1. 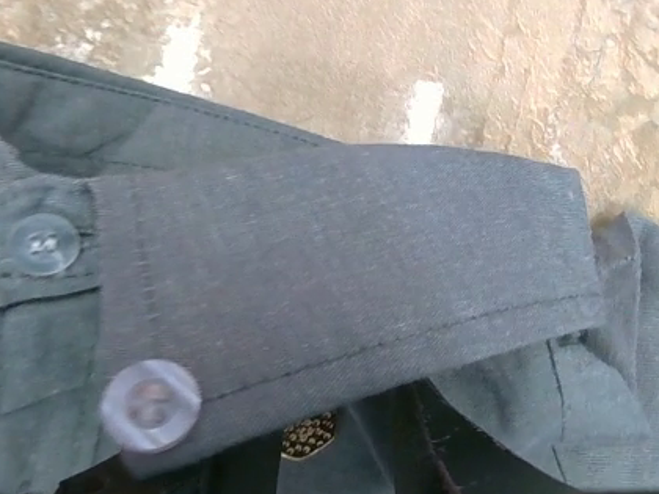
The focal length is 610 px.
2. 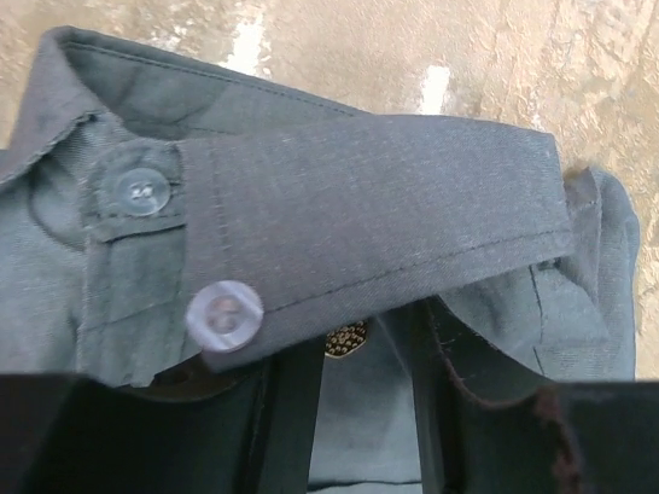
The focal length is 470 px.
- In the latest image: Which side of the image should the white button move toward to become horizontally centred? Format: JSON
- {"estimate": "right"}
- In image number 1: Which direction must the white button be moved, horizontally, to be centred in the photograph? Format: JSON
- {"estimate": "right"}
